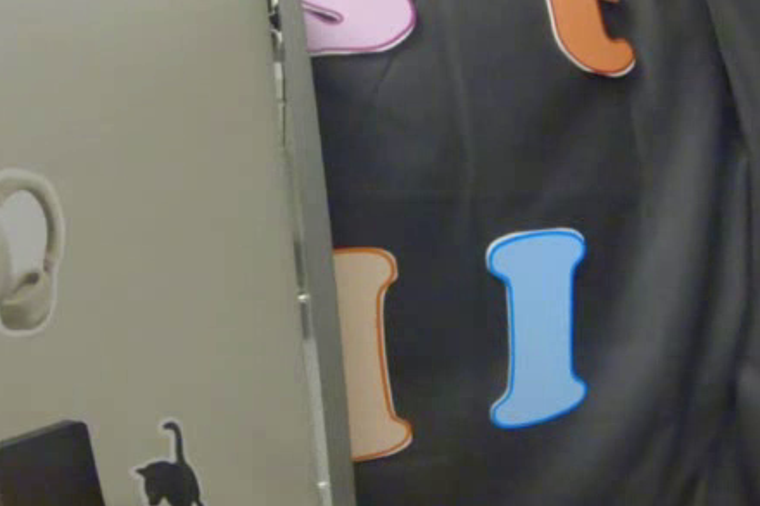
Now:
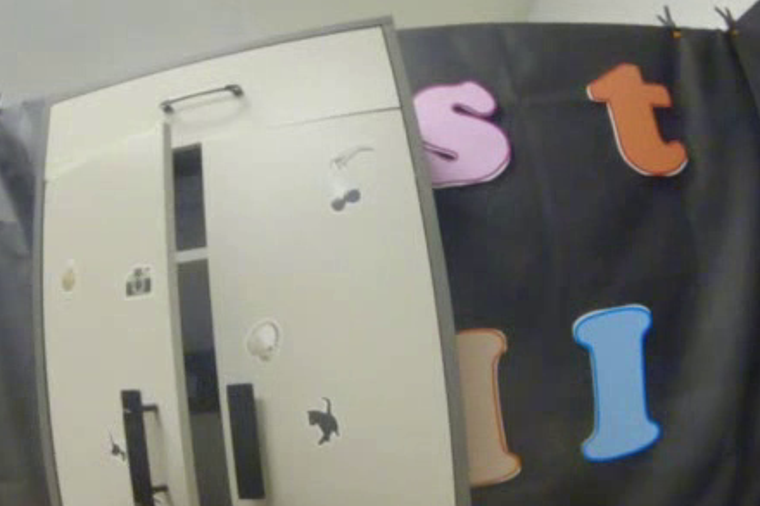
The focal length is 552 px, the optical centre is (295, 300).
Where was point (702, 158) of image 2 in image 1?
[651, 64]
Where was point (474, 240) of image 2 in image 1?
[360, 129]
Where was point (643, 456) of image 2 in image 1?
[564, 423]
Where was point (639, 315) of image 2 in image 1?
[570, 242]
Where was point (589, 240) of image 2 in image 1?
[512, 143]
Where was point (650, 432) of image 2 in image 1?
[575, 393]
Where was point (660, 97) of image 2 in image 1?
out of view
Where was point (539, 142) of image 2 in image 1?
[454, 13]
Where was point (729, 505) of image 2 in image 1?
[659, 478]
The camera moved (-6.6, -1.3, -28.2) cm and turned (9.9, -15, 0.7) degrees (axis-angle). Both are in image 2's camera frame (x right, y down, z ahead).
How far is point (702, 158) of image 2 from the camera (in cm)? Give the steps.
Match in image 1: (651, 64)
Lens distortion: too large to triangulate
Estimated depth ≈ 88.6 cm
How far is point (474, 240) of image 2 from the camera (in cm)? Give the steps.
Match in image 1: (360, 129)
Lens distortion: too large to triangulate
Estimated depth ≈ 96.6 cm
